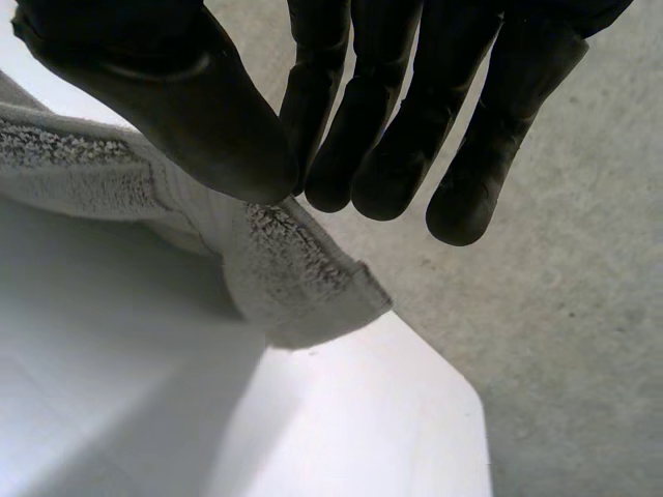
depth at the spot at pixel 353,251	757 mm
the spot at pixel 110,240 z-depth	397 mm
measured distance the spot at pixel 269,42 to the spot at pixel 353,251	402 mm
spatial distance the spot at pixel 597,360 to the spot at pixel 57,388	751 mm
lens-to-spot at pixel 57,388 distance	265 mm
